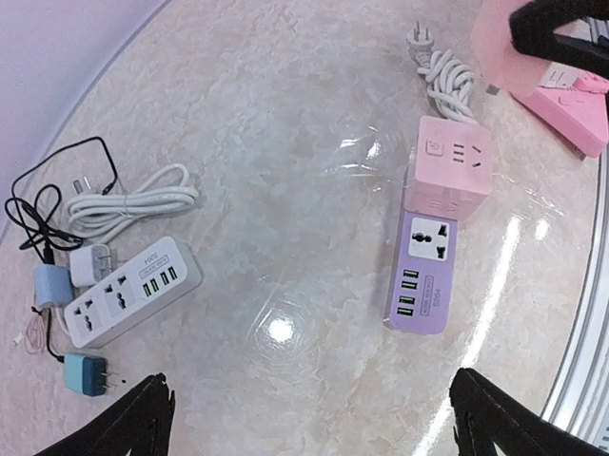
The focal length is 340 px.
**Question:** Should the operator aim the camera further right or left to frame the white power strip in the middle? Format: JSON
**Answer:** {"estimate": "left"}

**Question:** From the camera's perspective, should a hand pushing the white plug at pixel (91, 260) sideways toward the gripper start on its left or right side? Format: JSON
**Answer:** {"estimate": "left"}

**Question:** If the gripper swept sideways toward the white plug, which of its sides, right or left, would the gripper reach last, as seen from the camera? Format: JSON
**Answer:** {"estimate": "left"}

